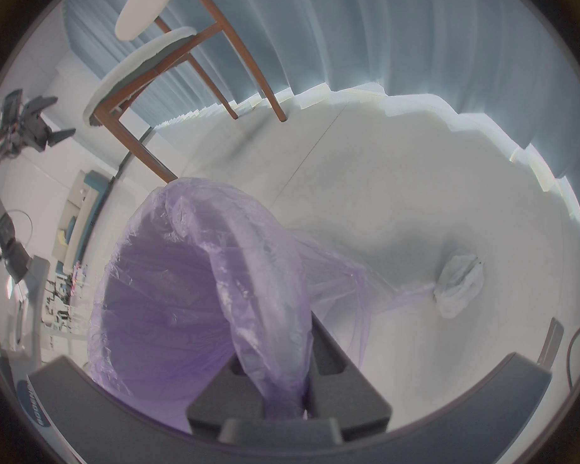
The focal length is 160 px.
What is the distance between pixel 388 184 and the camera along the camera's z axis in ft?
1.00

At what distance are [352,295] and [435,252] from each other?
0.561 ft

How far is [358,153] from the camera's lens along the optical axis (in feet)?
1.18

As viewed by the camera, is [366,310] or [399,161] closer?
[366,310]

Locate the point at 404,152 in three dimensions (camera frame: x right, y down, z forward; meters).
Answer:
(0.274, -0.188, 0.314)

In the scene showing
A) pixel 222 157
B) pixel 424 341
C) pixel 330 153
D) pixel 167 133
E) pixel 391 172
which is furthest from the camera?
pixel 167 133

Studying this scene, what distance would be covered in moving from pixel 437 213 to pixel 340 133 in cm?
32.3

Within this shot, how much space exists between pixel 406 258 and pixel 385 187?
0.15 m

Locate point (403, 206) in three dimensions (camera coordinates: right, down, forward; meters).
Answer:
(0.223, -0.050, 0.278)

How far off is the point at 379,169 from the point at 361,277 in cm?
24.4

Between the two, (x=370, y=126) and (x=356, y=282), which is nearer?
(x=356, y=282)

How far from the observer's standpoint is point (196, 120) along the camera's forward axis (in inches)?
39.60

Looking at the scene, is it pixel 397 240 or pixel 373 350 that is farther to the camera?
pixel 397 240

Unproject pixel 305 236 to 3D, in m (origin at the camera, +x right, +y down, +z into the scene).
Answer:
(0.031, 0.009, 0.319)

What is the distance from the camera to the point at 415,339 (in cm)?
19.2

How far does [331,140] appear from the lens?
406 millimetres

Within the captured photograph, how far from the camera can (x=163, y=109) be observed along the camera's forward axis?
4.172 ft

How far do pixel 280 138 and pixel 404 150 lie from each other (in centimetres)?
36.9

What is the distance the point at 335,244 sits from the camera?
295 mm

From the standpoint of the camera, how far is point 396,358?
0.628 feet

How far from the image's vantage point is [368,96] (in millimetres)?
421

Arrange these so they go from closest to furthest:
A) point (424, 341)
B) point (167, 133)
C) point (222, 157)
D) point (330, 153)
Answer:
point (424, 341)
point (330, 153)
point (222, 157)
point (167, 133)

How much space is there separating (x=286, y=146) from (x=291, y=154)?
48 mm
